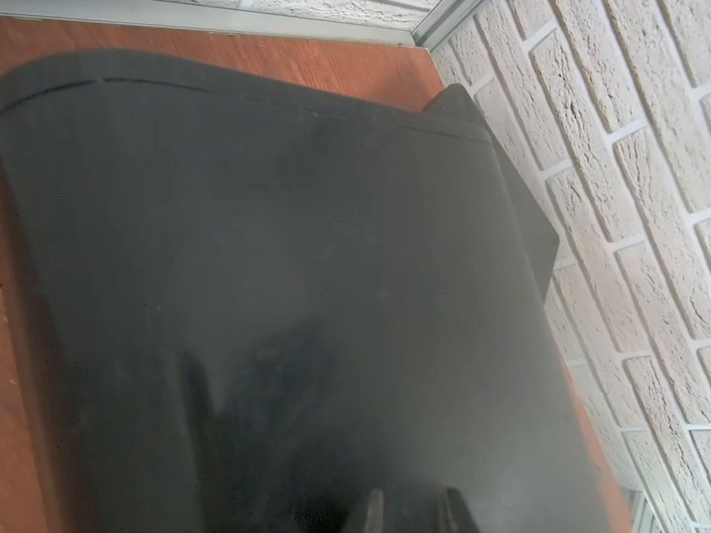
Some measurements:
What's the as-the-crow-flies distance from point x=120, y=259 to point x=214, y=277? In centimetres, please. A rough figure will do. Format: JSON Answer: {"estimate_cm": 2}
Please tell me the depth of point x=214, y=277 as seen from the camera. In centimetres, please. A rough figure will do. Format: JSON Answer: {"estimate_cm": 11}
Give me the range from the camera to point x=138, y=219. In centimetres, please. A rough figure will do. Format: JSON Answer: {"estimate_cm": 10}
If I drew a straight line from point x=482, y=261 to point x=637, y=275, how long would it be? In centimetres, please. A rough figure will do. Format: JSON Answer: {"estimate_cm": 44}
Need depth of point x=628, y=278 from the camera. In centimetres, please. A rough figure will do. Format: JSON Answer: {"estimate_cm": 49}
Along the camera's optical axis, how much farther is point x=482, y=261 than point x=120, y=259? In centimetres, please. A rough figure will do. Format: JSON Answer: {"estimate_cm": 8}
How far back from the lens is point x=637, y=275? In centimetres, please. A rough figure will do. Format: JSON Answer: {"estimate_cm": 48}
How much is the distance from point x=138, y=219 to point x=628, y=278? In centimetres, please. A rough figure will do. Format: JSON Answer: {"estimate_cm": 57}
